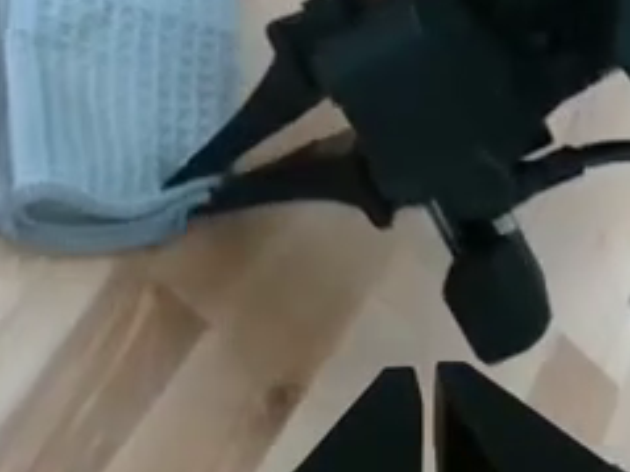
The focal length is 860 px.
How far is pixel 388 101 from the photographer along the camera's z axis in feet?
0.778

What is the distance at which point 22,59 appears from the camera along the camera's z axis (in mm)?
302

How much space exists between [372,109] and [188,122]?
111mm

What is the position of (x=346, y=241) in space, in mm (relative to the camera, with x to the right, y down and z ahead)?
(13, 2, 349)

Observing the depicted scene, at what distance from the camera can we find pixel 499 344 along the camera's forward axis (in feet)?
0.919

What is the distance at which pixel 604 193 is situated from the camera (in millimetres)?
446

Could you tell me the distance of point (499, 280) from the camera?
0.274 metres

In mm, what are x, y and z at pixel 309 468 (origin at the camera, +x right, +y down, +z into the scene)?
(0, 21, 75)

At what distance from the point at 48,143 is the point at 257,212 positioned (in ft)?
0.265

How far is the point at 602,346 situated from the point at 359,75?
0.762 feet

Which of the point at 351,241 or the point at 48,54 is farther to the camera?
the point at 351,241

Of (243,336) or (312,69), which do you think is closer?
(312,69)

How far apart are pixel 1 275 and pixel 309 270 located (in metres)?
0.115

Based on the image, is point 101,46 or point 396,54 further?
point 101,46

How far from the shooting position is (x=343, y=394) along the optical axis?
324 mm

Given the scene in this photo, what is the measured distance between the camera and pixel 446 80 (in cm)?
23.3

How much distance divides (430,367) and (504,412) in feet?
0.872

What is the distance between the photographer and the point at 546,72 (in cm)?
23.5

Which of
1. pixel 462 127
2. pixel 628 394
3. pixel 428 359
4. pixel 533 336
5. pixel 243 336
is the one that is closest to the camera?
pixel 462 127

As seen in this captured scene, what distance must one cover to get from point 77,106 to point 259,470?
143 mm

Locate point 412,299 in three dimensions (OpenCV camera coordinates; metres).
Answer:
(0.041, 0.027, 0.356)

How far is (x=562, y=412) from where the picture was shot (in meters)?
0.379

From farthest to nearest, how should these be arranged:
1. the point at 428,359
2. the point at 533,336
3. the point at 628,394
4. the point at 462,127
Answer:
1. the point at 628,394
2. the point at 428,359
3. the point at 533,336
4. the point at 462,127
